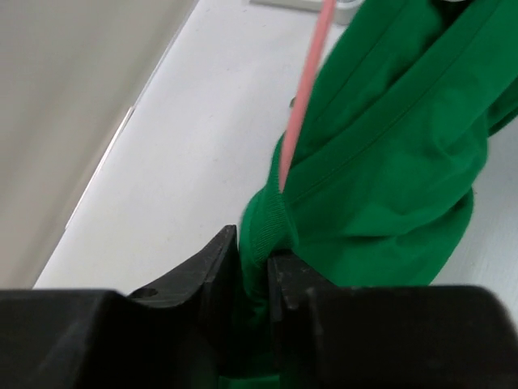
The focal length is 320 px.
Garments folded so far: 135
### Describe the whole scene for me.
Two dark gripper fingers at the bottom pinch a bunched green cloth that spreads up towards the top right. A pink strip runs up from the fabric, and behind it is a plain white surface with a beige-grey area on the left. Part of a white object shows at the top edge.

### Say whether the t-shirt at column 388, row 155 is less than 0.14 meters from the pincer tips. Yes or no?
yes

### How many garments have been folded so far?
135 garments have been folded so far.

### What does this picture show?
A dark gripper is holding a piece of green fabric above a white surface, with a pink strip running along the cloth.

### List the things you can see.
A green cloth, a pink strip, dark gripper fingers, a white surface and part of a white object at the top edge.

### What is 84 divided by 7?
It's 12.

